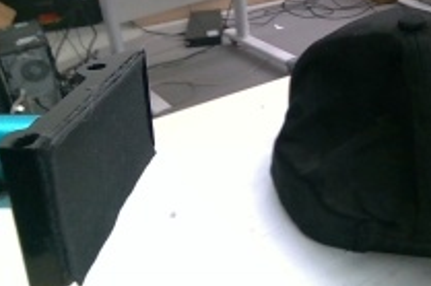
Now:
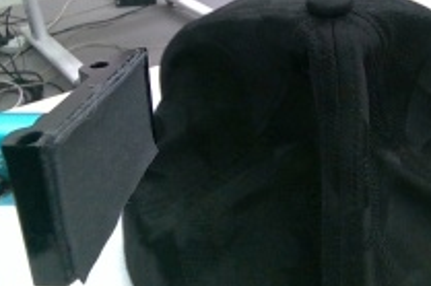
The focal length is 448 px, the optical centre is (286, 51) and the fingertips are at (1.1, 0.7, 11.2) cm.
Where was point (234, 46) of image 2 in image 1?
[350, 53]
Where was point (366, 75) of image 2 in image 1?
out of view
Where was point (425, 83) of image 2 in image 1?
out of view
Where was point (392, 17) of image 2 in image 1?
out of view
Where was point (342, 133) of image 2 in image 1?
[425, 100]
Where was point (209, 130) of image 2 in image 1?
[331, 109]
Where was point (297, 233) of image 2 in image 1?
[397, 166]
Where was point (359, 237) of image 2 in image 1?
out of view
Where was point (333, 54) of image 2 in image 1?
[416, 52]
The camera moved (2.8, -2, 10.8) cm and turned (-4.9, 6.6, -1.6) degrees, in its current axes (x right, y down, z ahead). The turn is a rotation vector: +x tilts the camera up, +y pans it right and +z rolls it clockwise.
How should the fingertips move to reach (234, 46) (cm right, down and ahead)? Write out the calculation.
Match in image 1: (350, 53)
Lens distortion: small
Corrected for the turn = (350, 53) rotated by (4.9, -6.6, 1.6) degrees = (299, 16)
Disparity in x = 299 - 234 = 65 px
Pixels from centre = 299 - 286 = 13 px
Depth = (focal length * move right - pixels from centre * move ahead) / disparity = (448 * 2.8 - 13 * 10.8) / 65 = (1254.4 - 140.4) / 65 = 1114 / 65 = 17.1 cm
Right of the camera = (x - centre x) * depth / focal length = (234 - 286) * 17.1 / 448 = -2.0 cm
Down from the camera = (y - centre y) * depth / focal length = (46 - 51) * 17.1 / 448 = -0.2 cm
Offset = (right, down, depth) - fingertips = (-2.0, -0.2, 17.1) - (1.1, 0.7, 11.2) = (-3.1, -0.9, 5.9) cm
Is that point where the fingertips would close? no
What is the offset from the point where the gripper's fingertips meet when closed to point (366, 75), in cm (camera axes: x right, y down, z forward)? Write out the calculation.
Match in image 1: out of view, so can't triangulate
Depth: about 15.0 cm
Right of the camera = (x - centre x) * depth / focal length = (366 - 286) * 15.0 / 448 = 2.7 cm
Down from the camera = (y - centre y) * depth / focal length = (75 - 51) * 15.0 / 448 = 0.8 cm
Offset = (right, down, depth) - fingertips = (2.7, 0.8, 15.0) - (1.1, 0.7, 11.2) = (1.6, 0.1, 3.8) cm
Is that point where the fingertips would close? no
